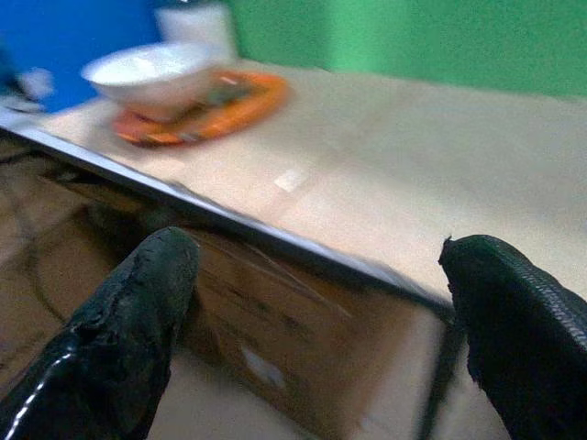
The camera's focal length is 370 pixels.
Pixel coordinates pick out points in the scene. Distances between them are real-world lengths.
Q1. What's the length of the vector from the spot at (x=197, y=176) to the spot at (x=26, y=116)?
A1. My estimate is 37.0 centimetres.

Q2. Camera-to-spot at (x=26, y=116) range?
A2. Roughly 54.7 centimetres from the viewpoint.

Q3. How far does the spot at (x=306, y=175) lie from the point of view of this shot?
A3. The camera is 34.3 centimetres from the spot at (x=306, y=175).

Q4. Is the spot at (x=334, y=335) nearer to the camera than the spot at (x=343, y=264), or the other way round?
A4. That's the spot at (x=343, y=264).

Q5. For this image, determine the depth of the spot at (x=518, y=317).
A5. I'd estimate 6.9 centimetres.

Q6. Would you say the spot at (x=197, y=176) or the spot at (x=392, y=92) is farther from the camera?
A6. The spot at (x=392, y=92) is farther.

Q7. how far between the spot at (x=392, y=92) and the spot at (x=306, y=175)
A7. Looks like 20.3 centimetres.

